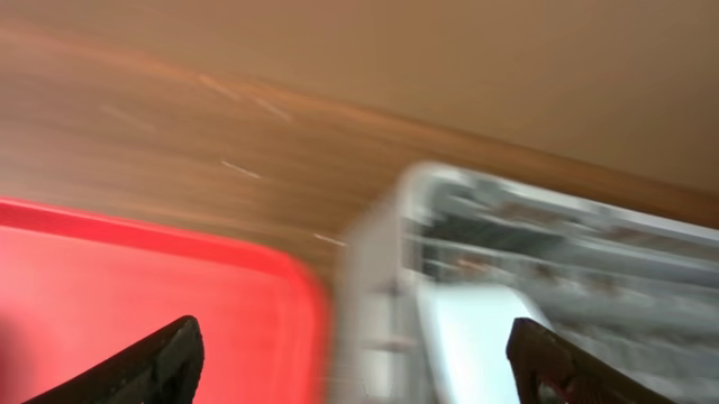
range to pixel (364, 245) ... 26.9 cm
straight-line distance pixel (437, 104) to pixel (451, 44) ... 7.1 cm
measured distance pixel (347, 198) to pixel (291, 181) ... 4.9 cm
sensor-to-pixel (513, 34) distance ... 29.0 cm
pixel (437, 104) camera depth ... 36.3 cm
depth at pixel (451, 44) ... 30.1 cm
